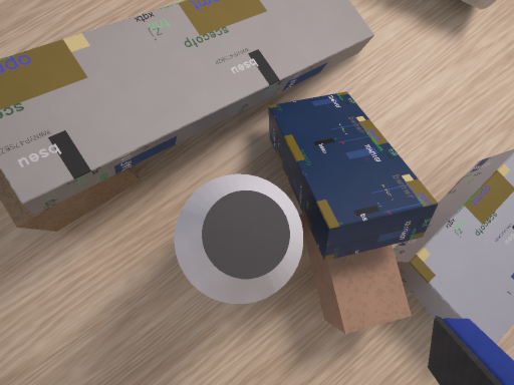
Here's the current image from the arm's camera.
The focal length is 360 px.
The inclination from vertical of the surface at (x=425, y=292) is 0 degrees.
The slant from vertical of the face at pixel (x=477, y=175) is 0 degrees.
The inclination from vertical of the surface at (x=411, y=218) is 36 degrees.
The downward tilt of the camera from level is 79 degrees.
